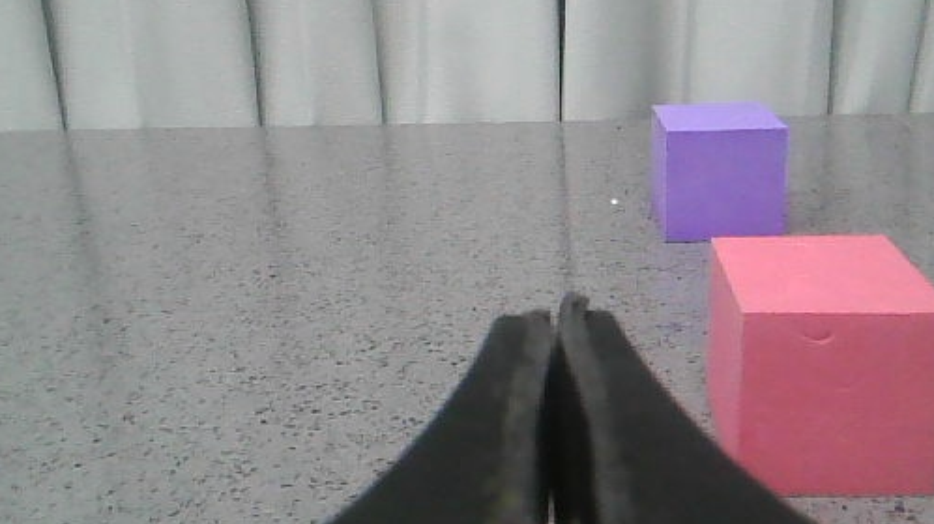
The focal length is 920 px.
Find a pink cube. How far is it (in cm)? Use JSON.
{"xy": [831, 334], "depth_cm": 26.2}
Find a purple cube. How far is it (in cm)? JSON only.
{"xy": [719, 154], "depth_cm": 46.3}
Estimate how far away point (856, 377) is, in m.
0.265
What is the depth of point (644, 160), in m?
0.626
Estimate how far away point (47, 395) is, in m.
0.349
